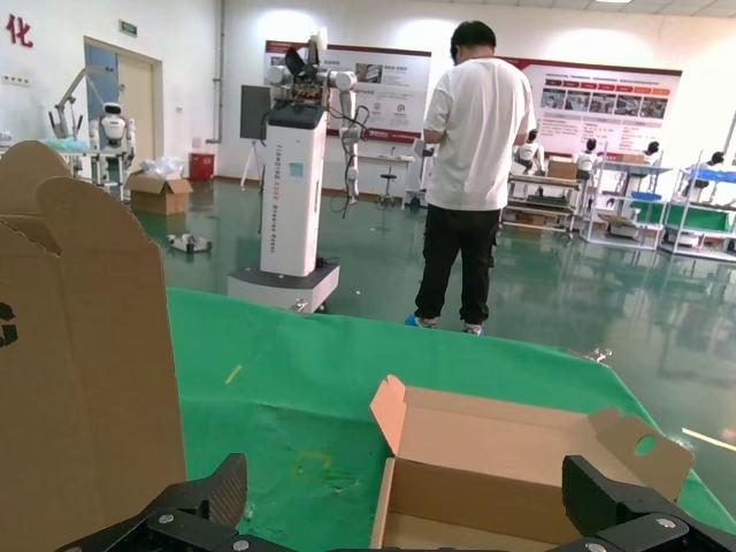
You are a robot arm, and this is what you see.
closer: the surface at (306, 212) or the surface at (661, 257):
The surface at (306, 212)
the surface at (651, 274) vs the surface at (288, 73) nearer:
The surface at (288, 73)
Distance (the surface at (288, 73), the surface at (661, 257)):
4.7 m
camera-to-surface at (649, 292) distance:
3.8 m
